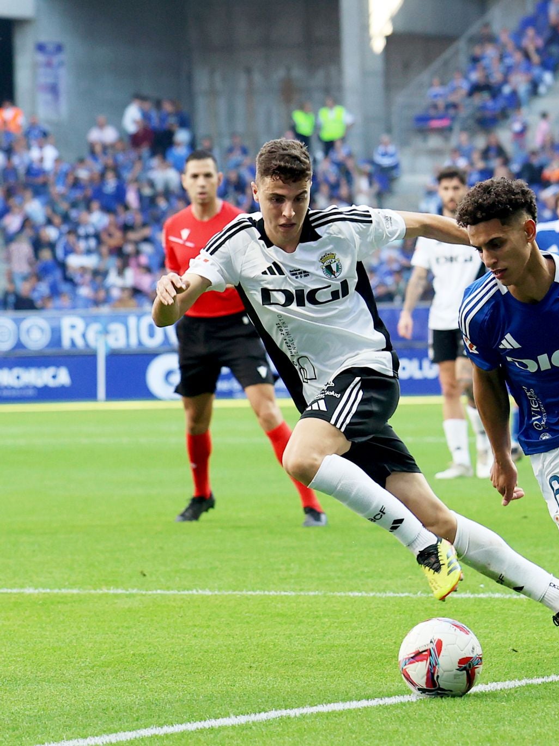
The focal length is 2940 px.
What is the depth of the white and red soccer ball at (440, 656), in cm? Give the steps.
Opposite edges: (398, 656), (482, 656)
Real size ≈ 29.3 cm
Size in pixels = 482 - 398 = 84 px
Depth = focal length × real size / size in pixels = 2940 × 29.3 / 84 = 1025.5 cm
